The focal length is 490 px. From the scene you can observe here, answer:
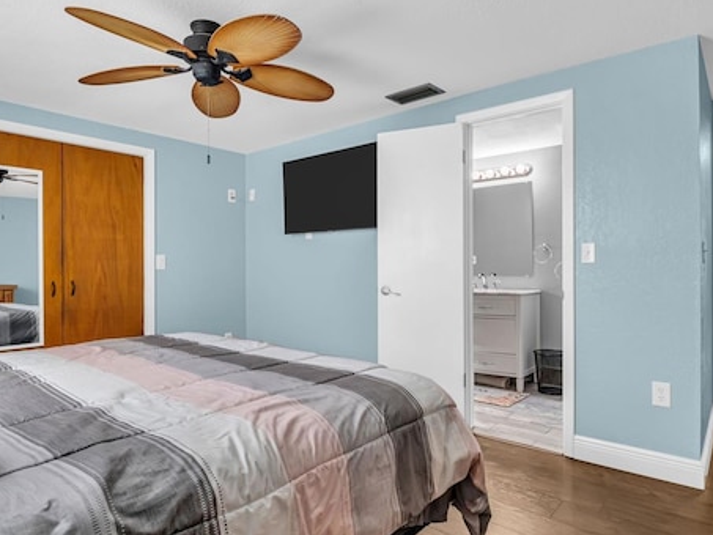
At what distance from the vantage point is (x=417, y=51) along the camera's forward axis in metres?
2.64

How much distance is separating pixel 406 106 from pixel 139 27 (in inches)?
84.6

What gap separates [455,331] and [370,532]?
197cm

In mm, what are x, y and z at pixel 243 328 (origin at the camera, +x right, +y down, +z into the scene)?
(-1138, 607, 4911)

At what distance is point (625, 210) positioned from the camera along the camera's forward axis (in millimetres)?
2715

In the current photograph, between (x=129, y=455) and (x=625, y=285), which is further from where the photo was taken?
(x=625, y=285)

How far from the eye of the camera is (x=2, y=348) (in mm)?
3467

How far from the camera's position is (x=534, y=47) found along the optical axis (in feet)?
8.58

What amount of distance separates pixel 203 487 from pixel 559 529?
5.61 ft

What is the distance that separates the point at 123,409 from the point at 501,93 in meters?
2.83

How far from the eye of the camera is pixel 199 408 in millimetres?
1418

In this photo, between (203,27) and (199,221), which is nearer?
(203,27)

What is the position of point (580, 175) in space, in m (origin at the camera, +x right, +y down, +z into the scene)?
(1.30, -0.54, 2.87)

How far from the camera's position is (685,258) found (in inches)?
100

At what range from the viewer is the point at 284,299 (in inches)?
181

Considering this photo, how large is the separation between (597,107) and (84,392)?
2889 millimetres

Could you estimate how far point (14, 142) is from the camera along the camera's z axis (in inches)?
137

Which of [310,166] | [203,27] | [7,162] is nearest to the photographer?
[203,27]

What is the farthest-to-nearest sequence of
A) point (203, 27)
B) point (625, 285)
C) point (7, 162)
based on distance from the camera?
point (7, 162), point (625, 285), point (203, 27)

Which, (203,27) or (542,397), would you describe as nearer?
(203,27)

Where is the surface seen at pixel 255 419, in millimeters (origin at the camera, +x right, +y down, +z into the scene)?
(-271, 409, 1318)

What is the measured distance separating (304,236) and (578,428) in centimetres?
262

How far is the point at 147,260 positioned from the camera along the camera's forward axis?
165 inches
